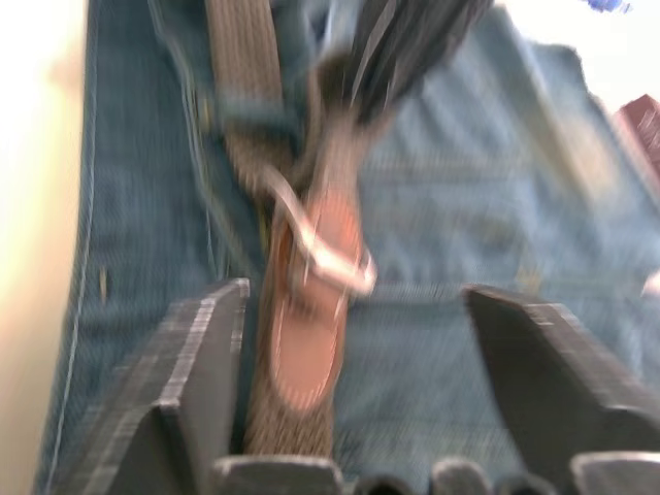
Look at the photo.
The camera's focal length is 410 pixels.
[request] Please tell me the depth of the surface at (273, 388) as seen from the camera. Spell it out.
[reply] one hundred six millimetres
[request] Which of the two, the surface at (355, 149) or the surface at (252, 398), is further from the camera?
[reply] the surface at (355, 149)
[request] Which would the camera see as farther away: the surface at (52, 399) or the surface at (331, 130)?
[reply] the surface at (331, 130)
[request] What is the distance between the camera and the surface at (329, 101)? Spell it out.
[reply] one hundred fifty-eight millimetres
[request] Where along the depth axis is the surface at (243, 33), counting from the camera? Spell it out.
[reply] one hundred sixty millimetres
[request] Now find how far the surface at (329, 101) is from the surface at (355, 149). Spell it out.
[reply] twenty-one millimetres
